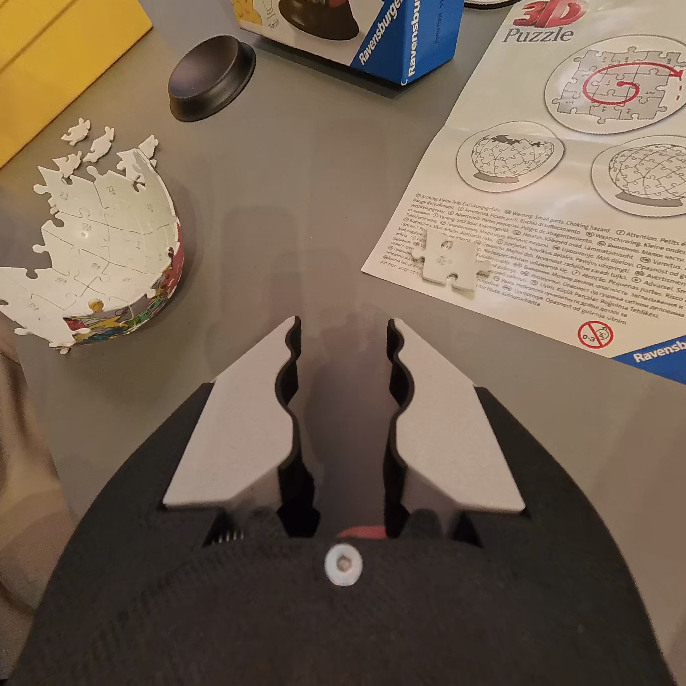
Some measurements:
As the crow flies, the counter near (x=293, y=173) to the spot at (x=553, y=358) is 196 millimetres.
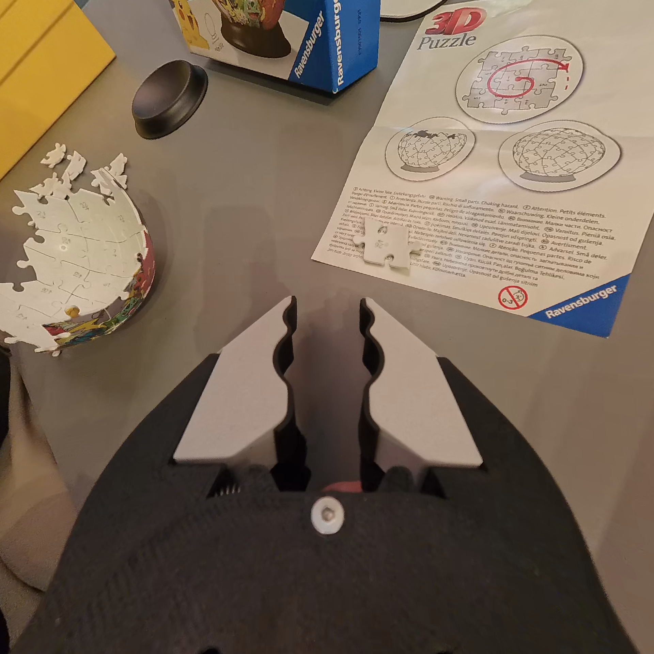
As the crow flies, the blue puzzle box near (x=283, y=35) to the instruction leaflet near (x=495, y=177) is 171 millimetres.
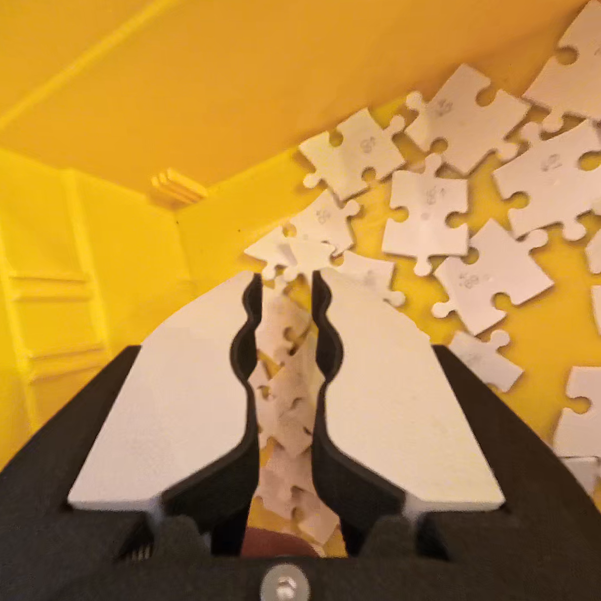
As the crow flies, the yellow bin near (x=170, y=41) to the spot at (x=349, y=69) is 54 millimetres.
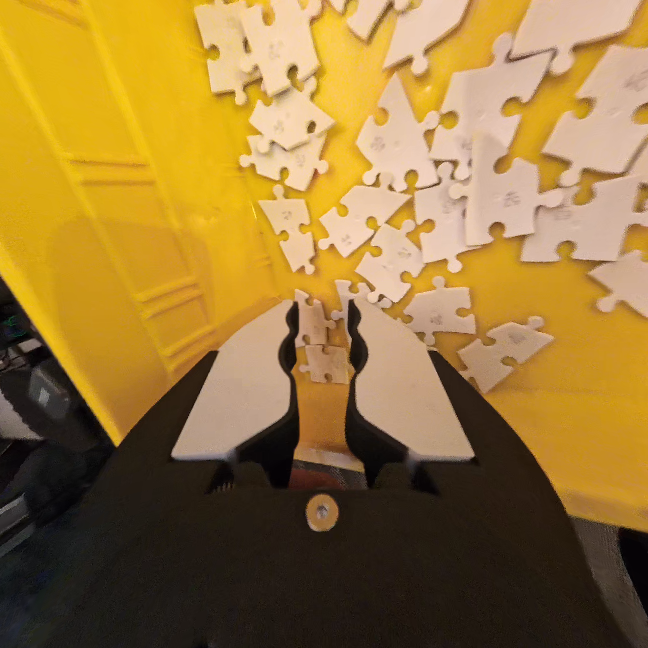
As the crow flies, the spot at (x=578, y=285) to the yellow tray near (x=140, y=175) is 173 millimetres.
